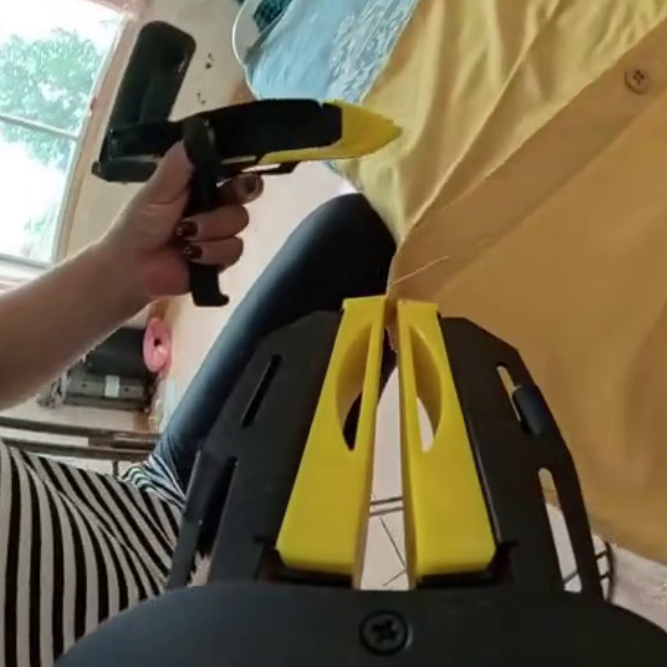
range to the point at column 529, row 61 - 28 centimetres
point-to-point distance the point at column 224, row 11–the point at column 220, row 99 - 70 centimetres
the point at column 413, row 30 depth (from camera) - 42 centimetres
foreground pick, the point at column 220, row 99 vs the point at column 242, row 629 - the point at column 242, row 629
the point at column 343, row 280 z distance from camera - 43 centimetres
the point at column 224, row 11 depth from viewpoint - 250 centimetres
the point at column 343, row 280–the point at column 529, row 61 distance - 28 centimetres
